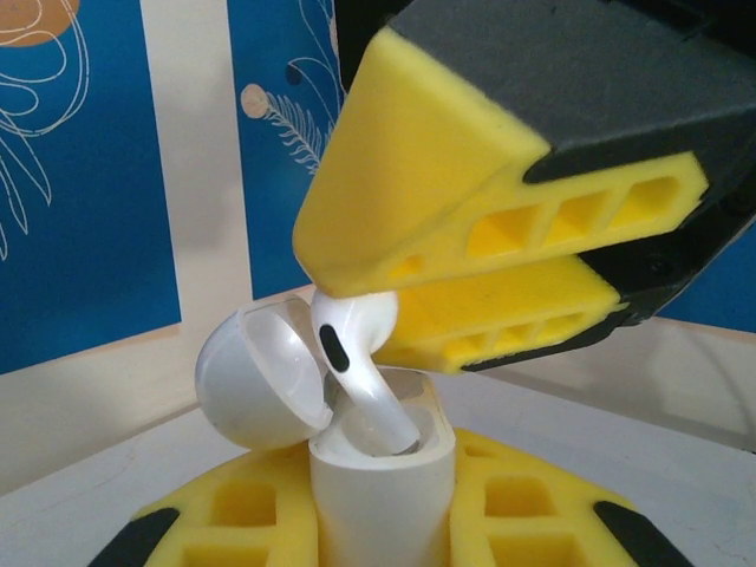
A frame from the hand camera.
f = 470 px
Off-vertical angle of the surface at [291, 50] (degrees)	0°
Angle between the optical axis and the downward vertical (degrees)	75°
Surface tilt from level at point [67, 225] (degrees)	89°
